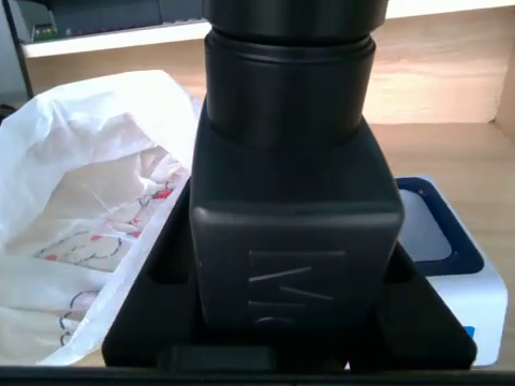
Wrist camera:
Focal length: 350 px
What's the camera depth reading for the dark pump bottle seen at (287, 247)? A rough figure will do.
In this image, the depth of the dark pump bottle seen at (287, 247) is roughly 6cm.
How far does pixel (197, 294) lie from the point of view of this shot? A rough figure will do.
Looking through the camera, pixel (197, 294) is about 8cm away.
What's the range from the camera to pixel (147, 213)? A rough figure will do.
The camera's distance to pixel (147, 213) comes out to 39cm.
In this photo, does pixel (430, 194) lie less than 12cm from the point the shot was taken from? Return a boolean.
False
What's the z-distance of pixel (247, 304) from the camera? A rough figure will do.
The camera is separated from pixel (247, 304) by 7cm.
